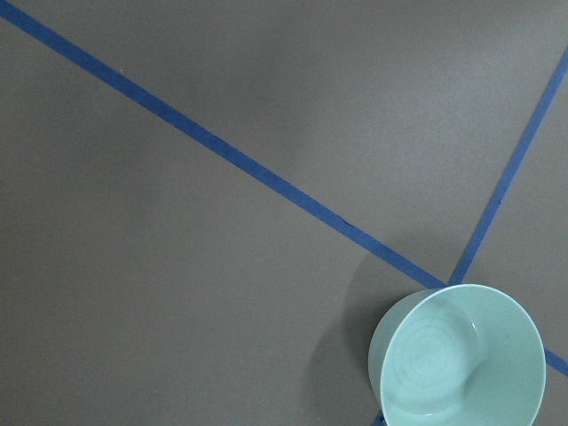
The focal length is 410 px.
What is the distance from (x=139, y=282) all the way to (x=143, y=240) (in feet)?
0.087

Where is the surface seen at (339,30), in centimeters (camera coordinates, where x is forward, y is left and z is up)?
(29.0, -3.9, 13.0)

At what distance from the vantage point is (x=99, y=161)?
0.258m

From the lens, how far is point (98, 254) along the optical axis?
0.257 m

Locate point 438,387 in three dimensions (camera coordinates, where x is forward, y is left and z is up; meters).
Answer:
(0.300, -0.113, -0.126)

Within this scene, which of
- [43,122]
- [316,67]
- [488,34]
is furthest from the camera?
[488,34]

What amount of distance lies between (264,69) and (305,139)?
55 mm

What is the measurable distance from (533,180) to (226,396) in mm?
280

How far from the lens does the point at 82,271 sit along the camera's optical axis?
25.6 cm

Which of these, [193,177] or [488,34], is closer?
[193,177]

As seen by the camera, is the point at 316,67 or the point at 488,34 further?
the point at 488,34

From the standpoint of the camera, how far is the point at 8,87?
0.248 m

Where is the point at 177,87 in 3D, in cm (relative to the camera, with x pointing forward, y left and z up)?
(26.7, 6.9, 8.3)

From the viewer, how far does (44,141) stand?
0.252 m

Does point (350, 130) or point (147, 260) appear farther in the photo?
point (350, 130)

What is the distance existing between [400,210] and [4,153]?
0.260 m

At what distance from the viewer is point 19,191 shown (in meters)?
0.249

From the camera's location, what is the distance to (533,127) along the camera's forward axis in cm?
32.2

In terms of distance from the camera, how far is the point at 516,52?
319 mm

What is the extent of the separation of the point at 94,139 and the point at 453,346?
0.939 feet

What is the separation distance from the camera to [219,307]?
10.71 inches

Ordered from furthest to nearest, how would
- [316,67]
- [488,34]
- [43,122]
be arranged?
[488,34] > [316,67] > [43,122]

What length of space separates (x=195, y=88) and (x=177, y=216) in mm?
85
